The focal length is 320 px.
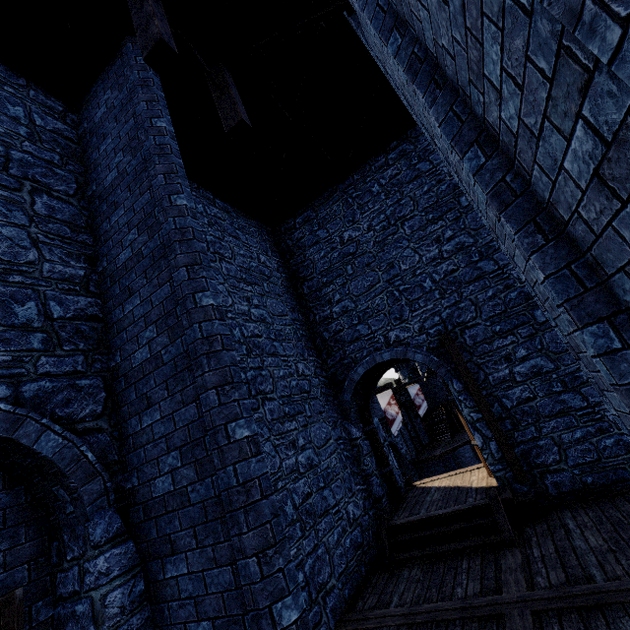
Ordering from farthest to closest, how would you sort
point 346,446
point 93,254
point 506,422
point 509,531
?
point 346,446 > point 506,422 > point 509,531 > point 93,254

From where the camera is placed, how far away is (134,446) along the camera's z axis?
368cm

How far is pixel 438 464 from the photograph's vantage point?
27484 mm

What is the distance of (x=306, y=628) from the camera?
2643 mm

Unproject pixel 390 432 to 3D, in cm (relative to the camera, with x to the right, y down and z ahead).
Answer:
(649, 1014, 2716)

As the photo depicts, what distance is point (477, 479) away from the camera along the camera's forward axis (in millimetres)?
8031

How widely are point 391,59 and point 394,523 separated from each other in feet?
27.5

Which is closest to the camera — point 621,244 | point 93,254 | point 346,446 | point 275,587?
point 621,244

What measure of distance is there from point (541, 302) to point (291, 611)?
12.2 feet

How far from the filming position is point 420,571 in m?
5.96

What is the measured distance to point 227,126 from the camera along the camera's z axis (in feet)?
16.6

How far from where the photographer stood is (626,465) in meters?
6.12

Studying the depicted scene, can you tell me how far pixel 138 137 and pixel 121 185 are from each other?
751 millimetres

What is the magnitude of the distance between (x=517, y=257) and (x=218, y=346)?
130 inches

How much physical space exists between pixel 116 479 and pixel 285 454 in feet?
10.7

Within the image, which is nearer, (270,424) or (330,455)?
(270,424)

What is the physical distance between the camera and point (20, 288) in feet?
12.2

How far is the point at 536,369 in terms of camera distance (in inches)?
277

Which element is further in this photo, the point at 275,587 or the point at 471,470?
the point at 471,470

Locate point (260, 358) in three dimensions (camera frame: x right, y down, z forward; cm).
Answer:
(-122, 98, 702)

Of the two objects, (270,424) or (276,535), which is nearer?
(276,535)

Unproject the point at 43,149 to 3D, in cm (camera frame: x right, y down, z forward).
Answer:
(-422, -258, 491)

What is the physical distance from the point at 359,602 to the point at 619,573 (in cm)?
398
